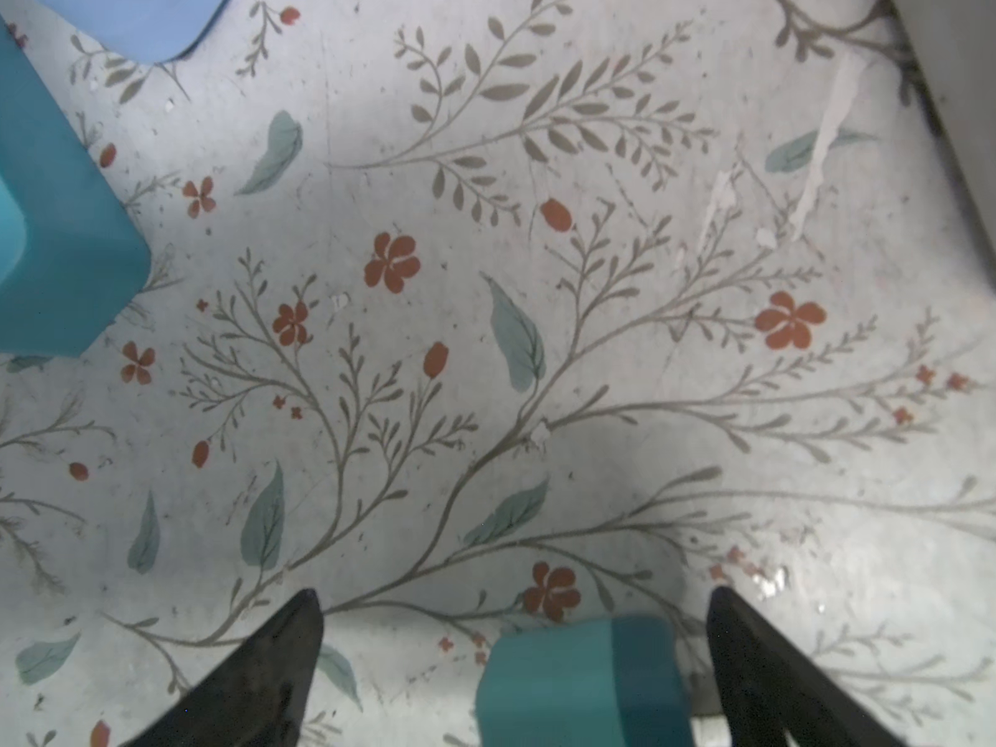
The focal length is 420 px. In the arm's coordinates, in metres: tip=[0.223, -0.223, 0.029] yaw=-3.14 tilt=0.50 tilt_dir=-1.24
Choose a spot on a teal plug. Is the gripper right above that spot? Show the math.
Teal plug: pixel (584, 685)
Going straight down, the gripper lands at: (522, 573)
Offset right in the picture ≈ 0.017 m
Offset up in the picture ≈ -0.010 m
Picture right, in the arm's axes = (cos(yaw), sin(yaw)) = (cos(-3.14), sin(-3.14)) = (-1.000, -0.002)
Picture up, in the arm's axes = (-sin(yaw), cos(yaw)) = (0.002, -1.000)
Move = offset right × picture right + offset up × picture up = 0.017 × (-1.000, -0.002) + (-0.010) × (0.002, -1.000) = (-0.017, 0.010) m
Goal = tip + move = (0.223, -0.223) + (-0.017, 0.010) = (0.206, -0.213) m
Length of the move = √((-0.017)² + 0.010²) = 0.01972 m
Lined up (within 0.02 m)? 0.01972 < 0.02, so yes
